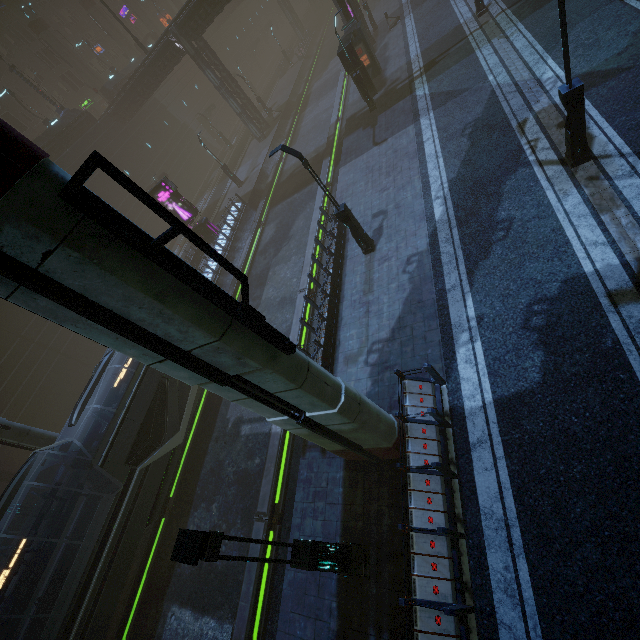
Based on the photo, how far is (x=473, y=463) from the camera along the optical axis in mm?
7652

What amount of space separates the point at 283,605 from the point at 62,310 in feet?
30.0

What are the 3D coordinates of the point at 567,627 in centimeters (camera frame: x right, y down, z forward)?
(428, 532, 554)

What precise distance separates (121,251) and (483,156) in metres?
14.5

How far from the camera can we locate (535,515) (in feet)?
21.4

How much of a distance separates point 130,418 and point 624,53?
2331 cm

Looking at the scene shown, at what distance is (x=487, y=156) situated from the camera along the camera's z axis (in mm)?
13039

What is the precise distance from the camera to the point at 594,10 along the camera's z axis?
13914 mm

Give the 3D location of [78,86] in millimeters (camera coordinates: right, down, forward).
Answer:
(-33253, -32152, 44062)

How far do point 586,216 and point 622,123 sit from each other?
12.6 ft

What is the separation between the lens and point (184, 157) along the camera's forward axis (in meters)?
43.4

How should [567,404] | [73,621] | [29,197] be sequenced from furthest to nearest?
[73,621]
[567,404]
[29,197]

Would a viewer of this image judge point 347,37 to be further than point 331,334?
Yes

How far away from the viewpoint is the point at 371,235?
14867mm

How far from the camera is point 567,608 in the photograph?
18.5 feet

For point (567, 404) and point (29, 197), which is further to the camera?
point (567, 404)

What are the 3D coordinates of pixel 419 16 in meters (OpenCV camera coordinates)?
(8.49, -25.89, 27.30)

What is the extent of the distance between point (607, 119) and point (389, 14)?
3398cm

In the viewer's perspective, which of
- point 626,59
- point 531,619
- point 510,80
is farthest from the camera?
point 510,80

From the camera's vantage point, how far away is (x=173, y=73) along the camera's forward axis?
4594cm

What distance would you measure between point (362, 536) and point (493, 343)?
6.21 m

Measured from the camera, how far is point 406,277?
1215 cm

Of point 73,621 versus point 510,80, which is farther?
point 510,80
